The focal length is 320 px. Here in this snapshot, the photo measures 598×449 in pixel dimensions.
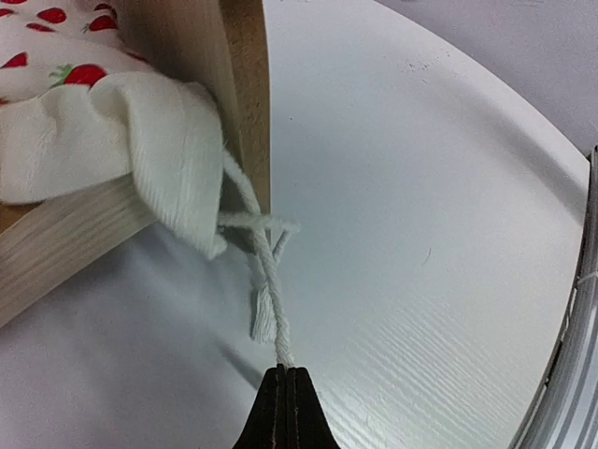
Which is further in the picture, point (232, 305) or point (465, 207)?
point (465, 207)

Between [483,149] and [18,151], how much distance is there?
373mm

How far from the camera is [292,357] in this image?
0.578ft

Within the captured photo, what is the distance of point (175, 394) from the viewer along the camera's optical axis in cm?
15.7

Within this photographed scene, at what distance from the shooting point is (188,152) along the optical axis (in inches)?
3.43

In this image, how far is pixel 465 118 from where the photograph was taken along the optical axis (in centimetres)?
32.0

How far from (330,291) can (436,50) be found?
410mm

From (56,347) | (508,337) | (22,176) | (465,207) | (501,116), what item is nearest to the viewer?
(22,176)

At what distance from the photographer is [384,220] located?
233mm

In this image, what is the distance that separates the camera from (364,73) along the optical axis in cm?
33.1

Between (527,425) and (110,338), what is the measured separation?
304 millimetres

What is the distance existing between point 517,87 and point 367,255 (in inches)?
17.95

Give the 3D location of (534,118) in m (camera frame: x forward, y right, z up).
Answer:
(0.360, 0.365, 0.150)

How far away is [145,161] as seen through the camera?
79mm

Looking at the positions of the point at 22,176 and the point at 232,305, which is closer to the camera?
the point at 22,176

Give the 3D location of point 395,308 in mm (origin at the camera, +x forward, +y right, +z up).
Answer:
(199, 71, -59)

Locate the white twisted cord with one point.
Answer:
(271, 271)

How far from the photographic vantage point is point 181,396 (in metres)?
0.157
